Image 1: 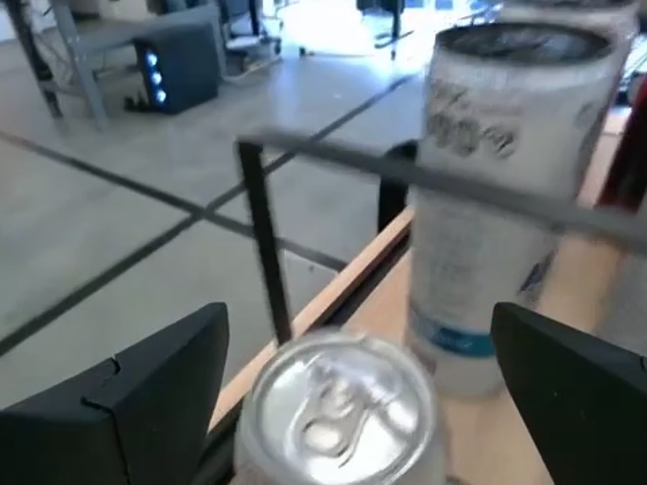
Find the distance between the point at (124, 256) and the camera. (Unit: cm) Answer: 163.6
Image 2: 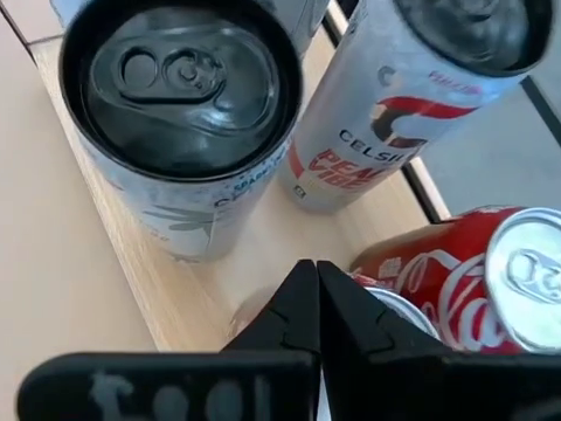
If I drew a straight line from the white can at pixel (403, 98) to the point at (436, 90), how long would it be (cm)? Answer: 1.1
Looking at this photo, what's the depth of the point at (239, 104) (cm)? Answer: 9.0
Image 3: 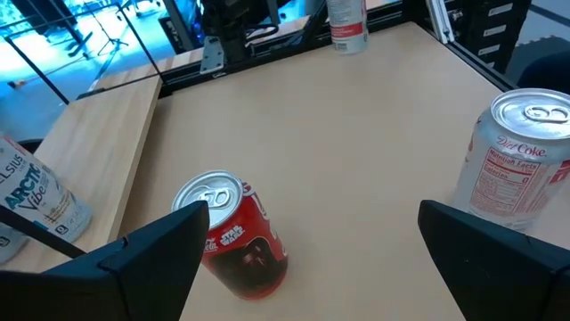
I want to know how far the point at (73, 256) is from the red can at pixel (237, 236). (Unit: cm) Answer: 18.0
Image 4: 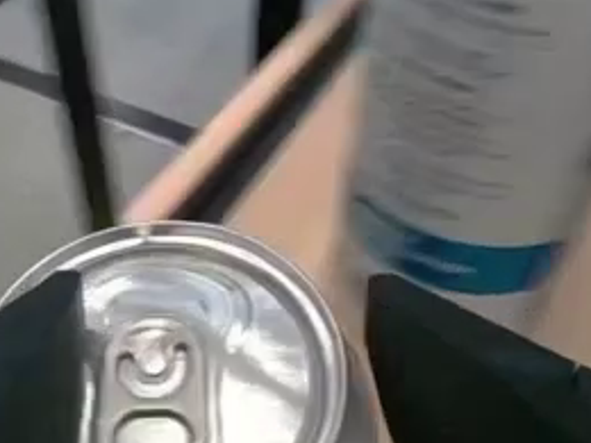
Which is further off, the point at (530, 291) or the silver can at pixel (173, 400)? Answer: point at (530, 291)
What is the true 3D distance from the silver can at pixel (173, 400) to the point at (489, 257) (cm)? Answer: 9.5
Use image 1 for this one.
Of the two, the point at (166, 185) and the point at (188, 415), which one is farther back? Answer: point at (166, 185)
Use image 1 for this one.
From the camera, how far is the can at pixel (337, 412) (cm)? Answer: 12.1
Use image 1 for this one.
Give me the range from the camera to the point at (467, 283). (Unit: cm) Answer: 17.4
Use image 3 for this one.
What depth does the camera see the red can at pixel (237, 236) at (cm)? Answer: 20.5
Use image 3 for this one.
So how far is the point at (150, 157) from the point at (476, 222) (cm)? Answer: 50.2
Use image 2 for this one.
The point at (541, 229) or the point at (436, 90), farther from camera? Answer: point at (541, 229)
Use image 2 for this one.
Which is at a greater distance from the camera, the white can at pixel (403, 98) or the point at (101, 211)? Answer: point at (101, 211)
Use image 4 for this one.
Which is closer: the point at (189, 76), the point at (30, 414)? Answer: point at (30, 414)
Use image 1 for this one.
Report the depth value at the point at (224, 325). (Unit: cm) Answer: 10.5
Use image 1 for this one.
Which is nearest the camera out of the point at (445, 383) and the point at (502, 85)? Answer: point at (502, 85)
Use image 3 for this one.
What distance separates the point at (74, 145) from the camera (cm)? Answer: 47.3
